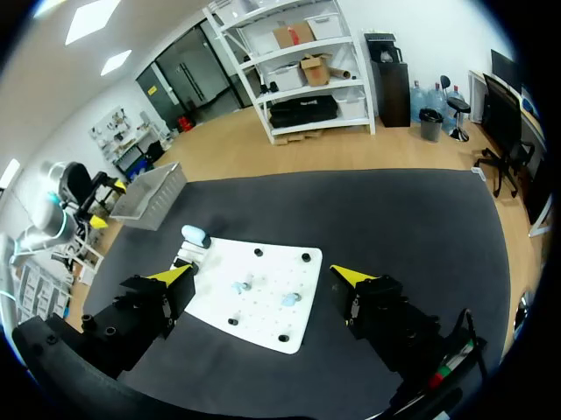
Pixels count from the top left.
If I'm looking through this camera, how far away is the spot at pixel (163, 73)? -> It's roughly 117.2 inches from the lens.
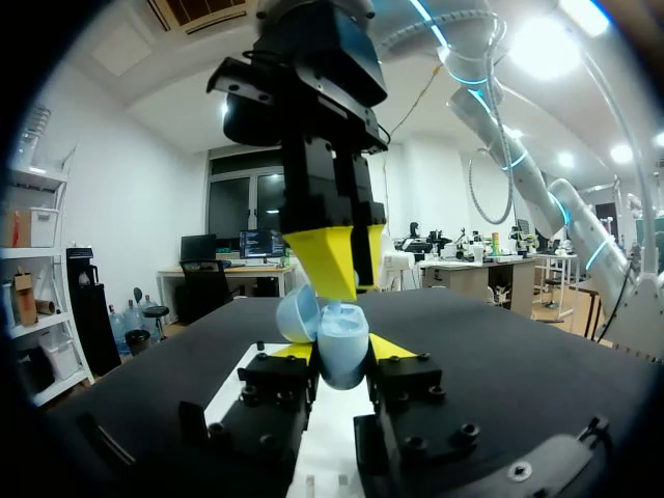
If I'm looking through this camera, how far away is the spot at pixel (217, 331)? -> It's roughly 13.4 inches from the lens.
